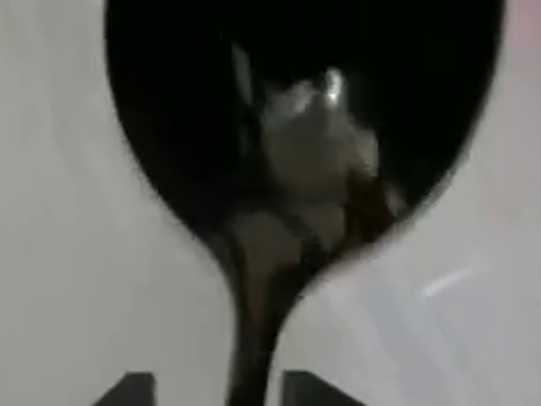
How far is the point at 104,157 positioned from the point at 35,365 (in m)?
0.096

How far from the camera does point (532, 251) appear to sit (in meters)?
0.308

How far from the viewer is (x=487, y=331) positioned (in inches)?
11.66

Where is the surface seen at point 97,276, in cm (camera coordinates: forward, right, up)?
(30.5, -7.4, -3.1)

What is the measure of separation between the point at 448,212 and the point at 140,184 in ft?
0.417

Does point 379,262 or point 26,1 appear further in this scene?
point 26,1

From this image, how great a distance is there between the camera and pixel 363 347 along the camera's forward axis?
29.4 centimetres

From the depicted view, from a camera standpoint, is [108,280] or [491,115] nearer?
[108,280]

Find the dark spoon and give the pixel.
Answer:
(301, 63)

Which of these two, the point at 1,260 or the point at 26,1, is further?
the point at 26,1

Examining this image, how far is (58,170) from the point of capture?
1.064ft

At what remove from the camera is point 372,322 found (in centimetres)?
29.8

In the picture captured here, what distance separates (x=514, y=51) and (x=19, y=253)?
0.747 feet

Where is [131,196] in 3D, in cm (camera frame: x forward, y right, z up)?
(31.9, -6.1, 0.3)

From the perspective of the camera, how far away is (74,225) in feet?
1.030

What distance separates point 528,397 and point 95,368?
16.5cm

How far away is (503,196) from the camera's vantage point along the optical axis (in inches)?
12.49

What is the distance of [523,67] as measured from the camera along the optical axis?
1.109 feet
